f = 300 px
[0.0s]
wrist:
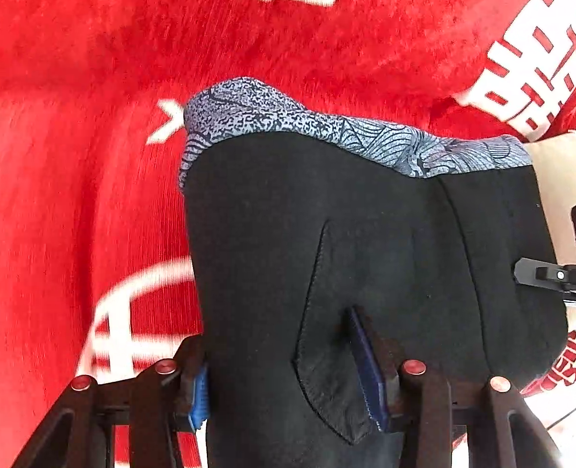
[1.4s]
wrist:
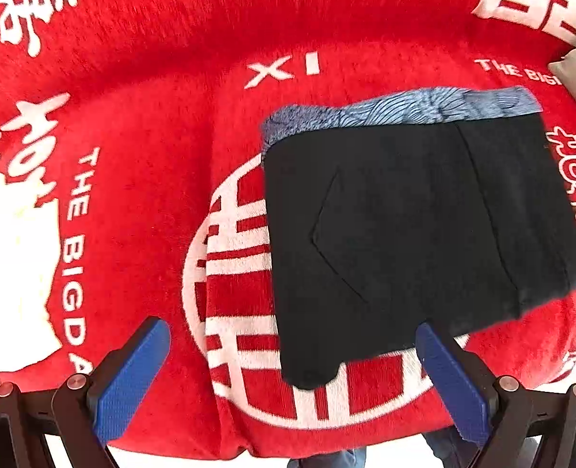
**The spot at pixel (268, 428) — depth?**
24.6cm

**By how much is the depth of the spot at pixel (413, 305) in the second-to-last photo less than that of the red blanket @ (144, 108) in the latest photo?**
20.4cm

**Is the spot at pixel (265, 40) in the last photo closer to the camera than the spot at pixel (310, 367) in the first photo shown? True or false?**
False

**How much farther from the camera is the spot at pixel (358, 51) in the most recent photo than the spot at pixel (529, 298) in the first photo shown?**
17.5cm

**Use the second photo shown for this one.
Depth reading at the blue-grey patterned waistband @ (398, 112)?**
20.6cm

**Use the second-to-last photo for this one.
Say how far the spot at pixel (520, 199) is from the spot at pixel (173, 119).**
30.9cm

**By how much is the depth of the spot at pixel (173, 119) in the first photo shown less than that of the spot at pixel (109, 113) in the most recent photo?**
9.8cm

